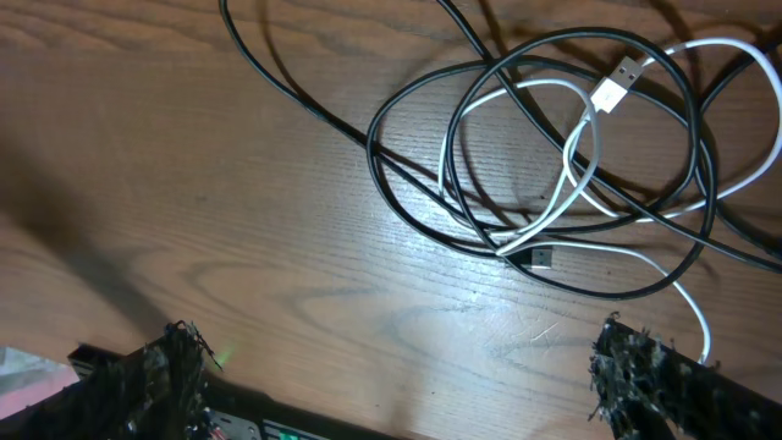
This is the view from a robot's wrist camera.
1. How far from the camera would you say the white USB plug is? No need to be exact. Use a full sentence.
In camera coordinates, the white USB plug has a depth of 20 cm.
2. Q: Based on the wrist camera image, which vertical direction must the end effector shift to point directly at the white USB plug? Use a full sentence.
The gripper, to aim squarely at the white USB plug, must move in the image up.
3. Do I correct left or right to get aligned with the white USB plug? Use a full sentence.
To grasp the white USB plug, the jaws have to slide right.
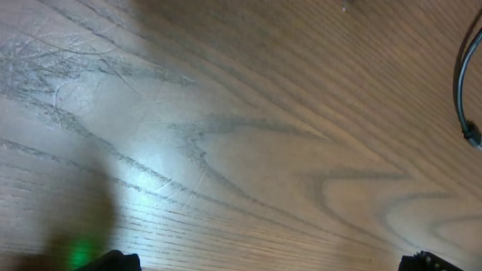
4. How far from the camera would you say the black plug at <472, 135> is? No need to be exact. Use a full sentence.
In camera coordinates, the black plug at <472, 135> has a depth of 27 cm.
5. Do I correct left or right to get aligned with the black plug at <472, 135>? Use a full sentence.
To grasp the black plug at <472, 135>, the jaws have to slide right.
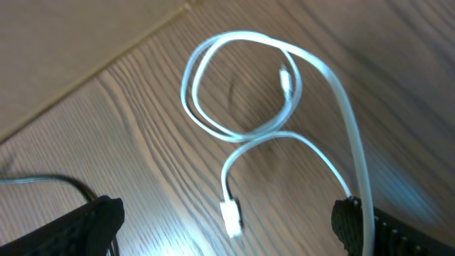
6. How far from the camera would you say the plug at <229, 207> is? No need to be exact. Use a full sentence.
In camera coordinates, the plug at <229, 207> has a depth of 21 cm.
